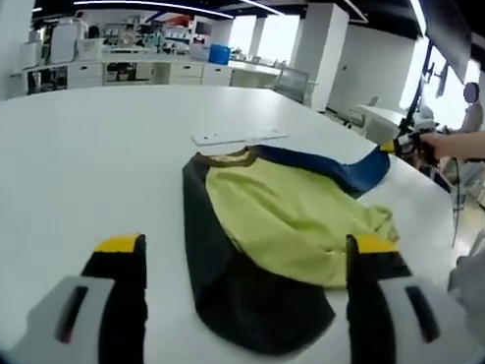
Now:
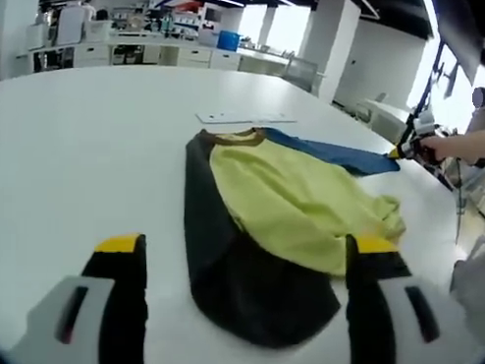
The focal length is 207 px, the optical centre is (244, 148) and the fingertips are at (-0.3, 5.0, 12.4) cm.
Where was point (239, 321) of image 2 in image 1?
[240, 332]
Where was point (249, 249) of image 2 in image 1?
[247, 267]
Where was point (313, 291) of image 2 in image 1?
[308, 302]
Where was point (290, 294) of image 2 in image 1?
[286, 306]
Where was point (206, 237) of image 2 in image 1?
[206, 257]
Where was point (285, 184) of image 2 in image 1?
[278, 202]
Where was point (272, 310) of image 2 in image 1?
[270, 321]
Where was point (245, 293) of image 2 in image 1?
[245, 307]
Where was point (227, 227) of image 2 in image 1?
[225, 247]
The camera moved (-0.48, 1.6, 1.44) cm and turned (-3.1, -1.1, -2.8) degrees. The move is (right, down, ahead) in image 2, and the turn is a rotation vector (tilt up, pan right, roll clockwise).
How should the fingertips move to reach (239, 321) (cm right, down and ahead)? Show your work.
Same point in image 1: (240, 332)
Lens distortion: too large to triangulate
Depth ≈ 12.4 cm
Right of the camera ≈ -0.4 cm
Down from the camera ≈ 14.0 cm
Offset = (right, down, depth) − fingertips = (-0.4, 14.0, 12.4) − (-0.3, 5.0, 12.4) = (-0.1, 9.0, 0.0) cm
Would the fingertips close on that exact spot? no
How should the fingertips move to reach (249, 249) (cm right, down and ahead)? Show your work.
Same point in image 1: (247, 267)
Lens distortion: too large to triangulate
Depth ≈ 19.0 cm
Right of the camera ≈ 0.6 cm
Down from the camera ≈ 10.0 cm
Offset = (right, down, depth) − fingertips = (0.6, 10.0, 19.0) − (-0.3, 5.0, 12.4) = (0.9, 5.0, 6.6) cm
Would the fingertips close on that exact spot? no
